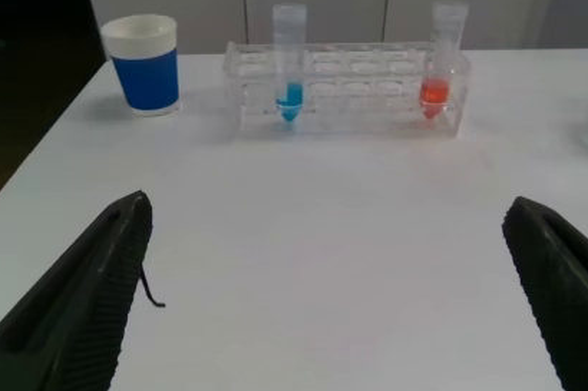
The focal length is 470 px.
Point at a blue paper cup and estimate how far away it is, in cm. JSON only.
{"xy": [141, 35], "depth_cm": 50.6}
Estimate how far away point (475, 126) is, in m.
0.489
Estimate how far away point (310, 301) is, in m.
0.317
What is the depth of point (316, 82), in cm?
45.2
